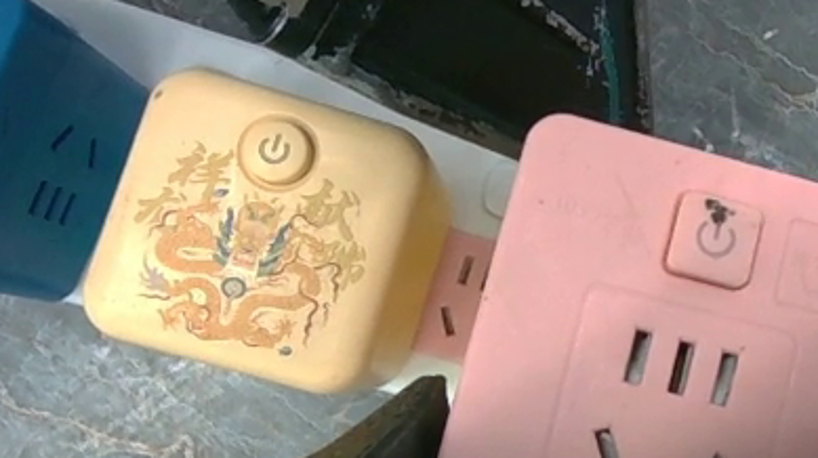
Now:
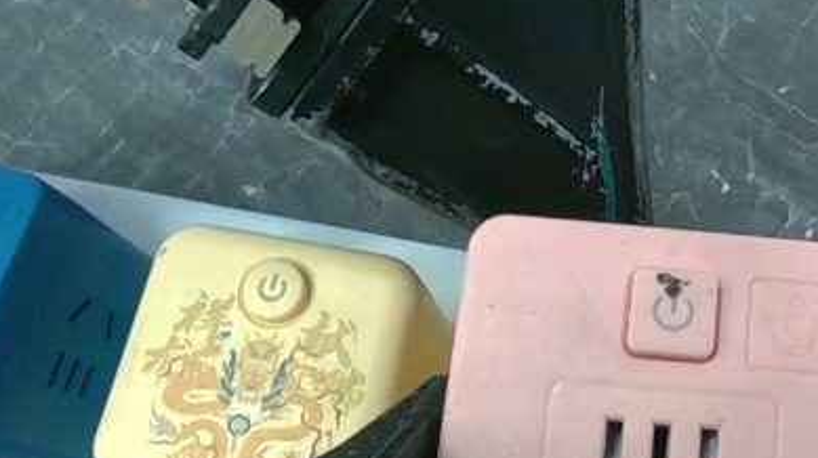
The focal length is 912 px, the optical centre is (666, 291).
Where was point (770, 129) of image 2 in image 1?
[755, 80]
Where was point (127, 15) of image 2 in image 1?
out of view
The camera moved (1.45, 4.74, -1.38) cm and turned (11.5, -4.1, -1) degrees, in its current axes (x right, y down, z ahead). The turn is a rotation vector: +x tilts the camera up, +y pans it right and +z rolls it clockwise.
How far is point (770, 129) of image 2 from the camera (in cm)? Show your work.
Same point in image 1: (755, 80)
Lens distortion: small
With the camera's turn undone = (755, 80) rotated by (-11.5, 4.1, 1) degrees = (821, 268)
Parallax in y = 268 - 129 = 139 px
Pixels from centre = 268 - 291 = -23 px
Depth = (focal length * move down - pixels from centre * move ahead) / parallax = (912 * 4.74 - (-23) * (-1.38)) / 139 = (4322.88 - 31.74) / 139 = 4291.14 / 139 = 30.9 cm
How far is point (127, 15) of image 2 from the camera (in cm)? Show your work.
Same point in image 1: out of view, so can't triangulate
Depth by eye ≈ 30.3 cm
